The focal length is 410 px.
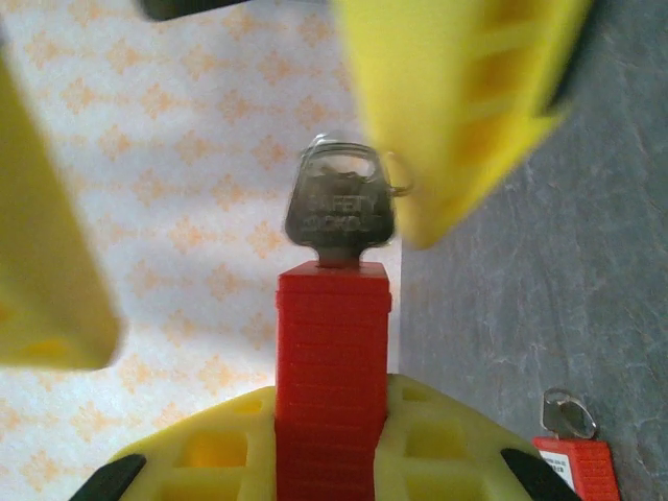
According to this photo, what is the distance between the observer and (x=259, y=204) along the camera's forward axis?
65.5 centimetres

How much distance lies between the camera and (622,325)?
0.664 ft

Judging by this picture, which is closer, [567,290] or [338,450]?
[338,450]

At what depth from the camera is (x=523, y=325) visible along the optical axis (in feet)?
0.95

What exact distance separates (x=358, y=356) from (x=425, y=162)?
0.04m

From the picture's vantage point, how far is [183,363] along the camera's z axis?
2.054 ft

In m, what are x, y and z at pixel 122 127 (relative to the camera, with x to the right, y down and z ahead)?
(-0.328, -0.197, 0.649)

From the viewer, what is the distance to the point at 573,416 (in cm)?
23.0

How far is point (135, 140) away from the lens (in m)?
0.65

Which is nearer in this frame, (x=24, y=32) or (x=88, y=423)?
(x=88, y=423)

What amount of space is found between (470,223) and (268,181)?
0.36 metres

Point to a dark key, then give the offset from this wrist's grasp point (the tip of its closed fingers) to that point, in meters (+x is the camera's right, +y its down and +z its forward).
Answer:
[339, 209], offset (0.001, -0.043, -0.012)

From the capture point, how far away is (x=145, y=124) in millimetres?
652

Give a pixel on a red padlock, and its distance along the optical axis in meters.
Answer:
(334, 355), 0.069 meters

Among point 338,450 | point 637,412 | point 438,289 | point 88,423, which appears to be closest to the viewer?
point 338,450

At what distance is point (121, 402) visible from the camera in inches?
24.16

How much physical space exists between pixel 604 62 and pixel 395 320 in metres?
0.49

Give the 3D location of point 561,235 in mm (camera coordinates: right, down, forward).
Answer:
(144, -10, 254)

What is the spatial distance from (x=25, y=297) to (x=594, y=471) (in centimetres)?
24.6
